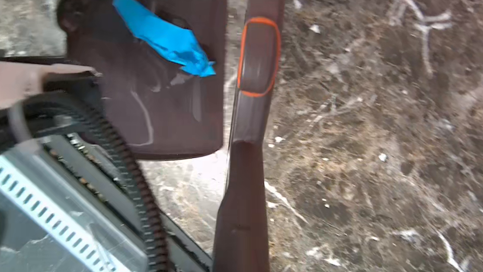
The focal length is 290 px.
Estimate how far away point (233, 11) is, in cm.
28.7
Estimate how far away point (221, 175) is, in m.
0.34
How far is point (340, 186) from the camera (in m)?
0.33
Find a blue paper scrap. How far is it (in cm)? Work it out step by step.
Position in the image: (172, 40)
Edges: (113, 1), (212, 68)
Apparent size = √((212 - 113)² + (68 - 1)²) = 120 px
True size ≈ 11.3 cm
Distance from the camera = focal length · true size / apparent size = 290 · 11.3 / 120 = 27.3 cm
